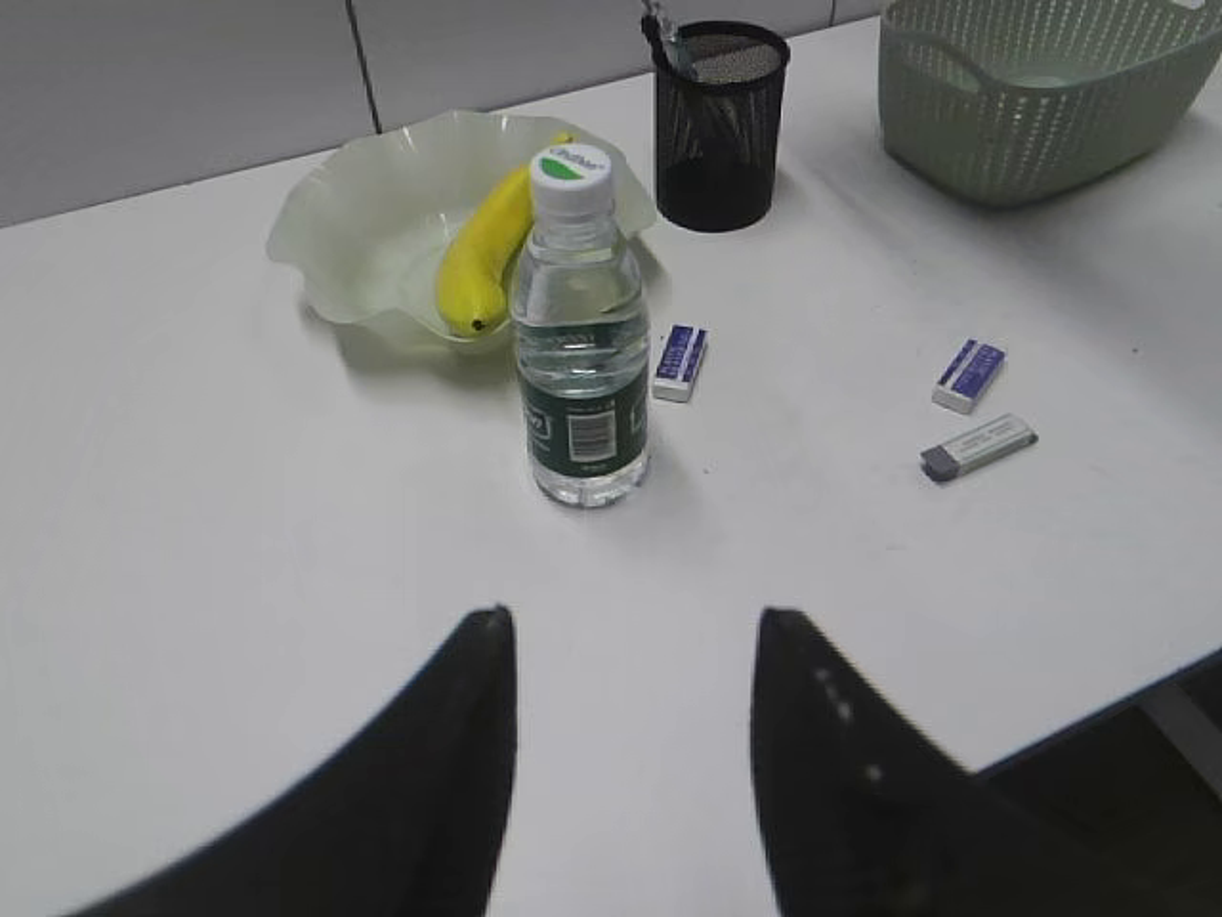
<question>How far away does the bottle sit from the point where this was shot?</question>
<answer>The scene depth at the bottle is 367 mm.</answer>
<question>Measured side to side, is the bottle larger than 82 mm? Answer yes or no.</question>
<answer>no</answer>
